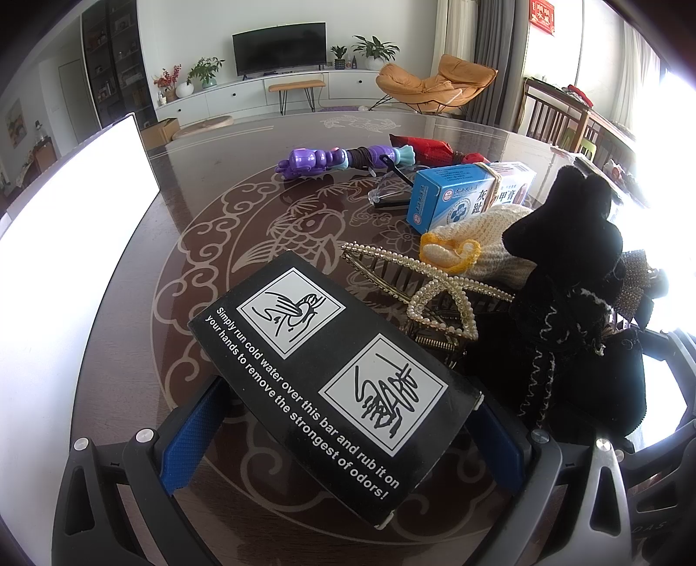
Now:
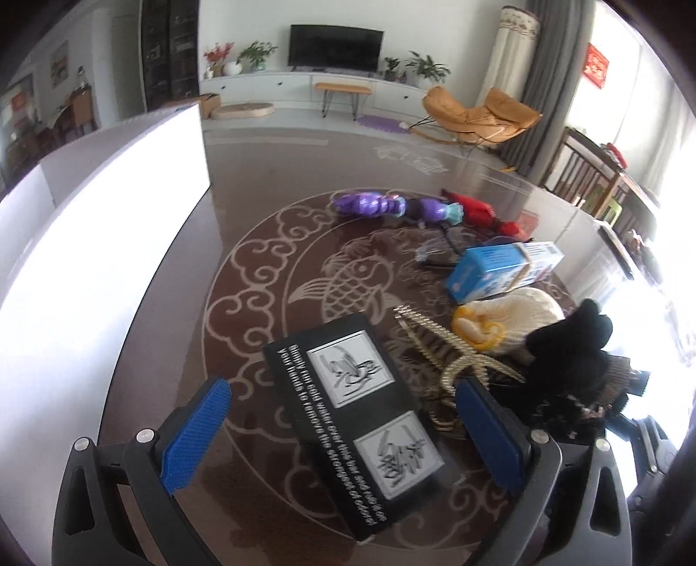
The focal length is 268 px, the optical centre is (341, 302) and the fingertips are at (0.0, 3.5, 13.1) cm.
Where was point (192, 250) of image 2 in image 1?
[145, 249]
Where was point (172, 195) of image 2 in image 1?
[118, 201]
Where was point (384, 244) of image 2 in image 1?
[332, 196]
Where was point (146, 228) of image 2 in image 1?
[96, 235]
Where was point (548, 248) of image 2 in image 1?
[516, 167]
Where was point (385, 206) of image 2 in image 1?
[324, 158]
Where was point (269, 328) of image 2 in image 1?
[212, 301]
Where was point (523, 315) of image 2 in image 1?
[501, 228]
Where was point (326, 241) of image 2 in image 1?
[270, 208]
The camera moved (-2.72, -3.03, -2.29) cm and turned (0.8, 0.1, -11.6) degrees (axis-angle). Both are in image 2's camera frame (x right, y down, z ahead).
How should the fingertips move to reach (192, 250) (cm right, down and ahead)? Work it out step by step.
Same point in image 1: (145, 249)
Lens distortion: too large to triangulate
Estimated depth: about 20.0 cm
Right of the camera: about -12.7 cm
Down from the camera: about -4.4 cm
Offset = (right, down, depth) - fingertips = (-12.7, -4.4, 20.0) - (0.0, 3.5, 13.1) = (-12.7, -7.9, 6.9) cm
Between the fingers? no
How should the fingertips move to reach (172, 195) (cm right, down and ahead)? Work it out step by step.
Same point in image 1: (118, 201)
Lens distortion: too large to triangulate
Estimated depth: about 18.6 cm
Right of the camera: about -14.7 cm
Down from the camera: about -9.3 cm
Offset = (right, down, depth) - fingertips = (-14.7, -9.3, 18.6) - (0.0, 3.5, 13.1) = (-14.7, -12.8, 5.5) cm
Between the fingers? no
